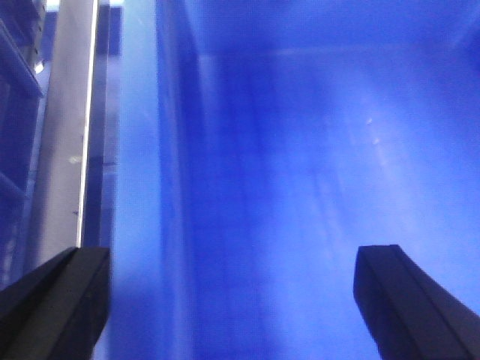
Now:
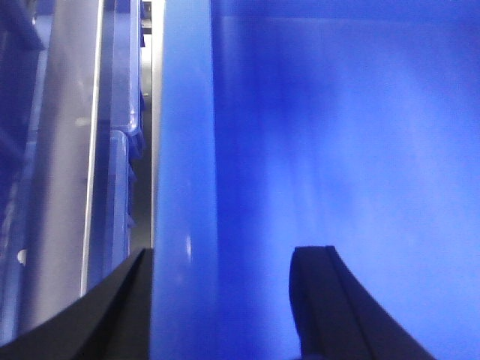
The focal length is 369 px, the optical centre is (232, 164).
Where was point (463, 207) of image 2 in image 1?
[432, 222]
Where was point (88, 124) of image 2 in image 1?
[79, 161]
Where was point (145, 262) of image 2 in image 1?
on the gripper
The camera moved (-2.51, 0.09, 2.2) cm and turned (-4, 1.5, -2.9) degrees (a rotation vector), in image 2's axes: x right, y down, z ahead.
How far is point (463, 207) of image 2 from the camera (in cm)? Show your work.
In image 1: (432, 222)
Lens distortion: small
With the camera's turn undone = (432, 222) rotated by (4, -1.5, 2.9) degrees = (415, 205)
Parallax in x = 415 - 463 = -48 px
Pixels from centre = 415 - 232 = 183 px
Depth = (focal length · move right - pixels from centre · move ahead) / parallax = (369 · (-2.51) - 183 · 2.2) / (-48) = (-926.19 - 402.6) / (-48) = -1328.79 / (-48) = 27.7 cm
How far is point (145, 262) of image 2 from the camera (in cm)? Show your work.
In image 1: it moves with the camera, so can't triangulate
Depth by eye ≈ 10.4 cm
